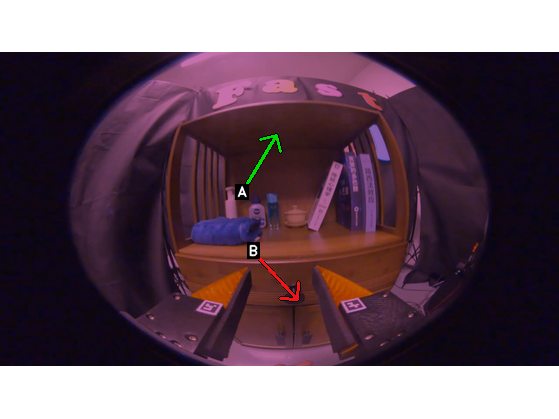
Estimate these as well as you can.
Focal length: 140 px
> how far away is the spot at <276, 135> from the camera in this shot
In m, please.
0.419
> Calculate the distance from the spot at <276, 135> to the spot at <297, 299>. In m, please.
0.525
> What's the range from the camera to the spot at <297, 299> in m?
0.198
